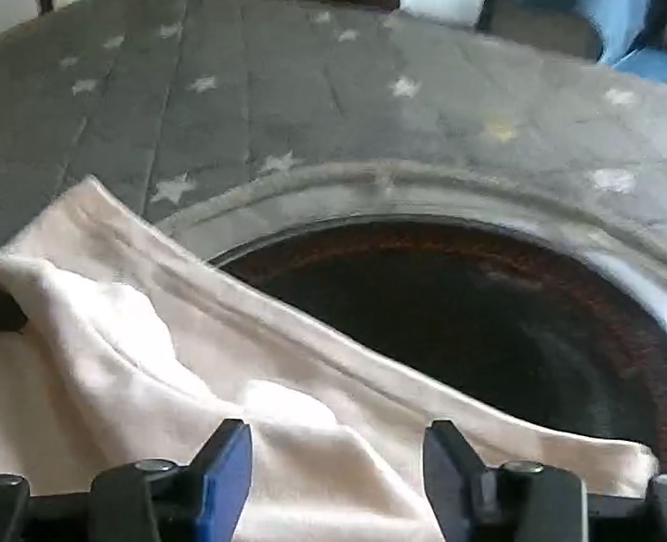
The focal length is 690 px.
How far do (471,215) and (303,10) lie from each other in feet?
1.164

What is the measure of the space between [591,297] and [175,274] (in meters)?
0.183

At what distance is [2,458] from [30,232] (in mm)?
135

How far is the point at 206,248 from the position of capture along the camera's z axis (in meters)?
0.326

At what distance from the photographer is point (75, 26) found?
0.628m

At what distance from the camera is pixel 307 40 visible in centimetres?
53.5

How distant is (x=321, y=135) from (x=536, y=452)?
0.244 metres

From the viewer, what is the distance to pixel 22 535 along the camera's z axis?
0.274 feet

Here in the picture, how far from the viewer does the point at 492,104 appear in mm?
426

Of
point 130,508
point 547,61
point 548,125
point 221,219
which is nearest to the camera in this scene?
point 130,508

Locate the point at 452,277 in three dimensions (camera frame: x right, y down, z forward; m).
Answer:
(0.052, 0.003, 0.302)

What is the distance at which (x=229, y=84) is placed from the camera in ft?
1.550

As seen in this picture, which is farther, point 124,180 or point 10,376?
point 124,180

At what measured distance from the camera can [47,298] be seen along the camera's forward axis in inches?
9.12

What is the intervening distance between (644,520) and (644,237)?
0.257 m

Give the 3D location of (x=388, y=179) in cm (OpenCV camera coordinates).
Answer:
(2.9, -4.8, 36.3)

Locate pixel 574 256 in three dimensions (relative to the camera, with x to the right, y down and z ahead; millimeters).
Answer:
(111, -7, 306)

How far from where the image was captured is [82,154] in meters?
0.405

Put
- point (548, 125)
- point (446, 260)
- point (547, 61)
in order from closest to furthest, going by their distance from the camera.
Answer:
point (446, 260) < point (548, 125) < point (547, 61)

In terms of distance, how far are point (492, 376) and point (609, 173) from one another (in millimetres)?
166

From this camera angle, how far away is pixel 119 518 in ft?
0.272

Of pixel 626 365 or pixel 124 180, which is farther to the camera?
pixel 124 180

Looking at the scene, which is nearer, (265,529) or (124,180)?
(265,529)
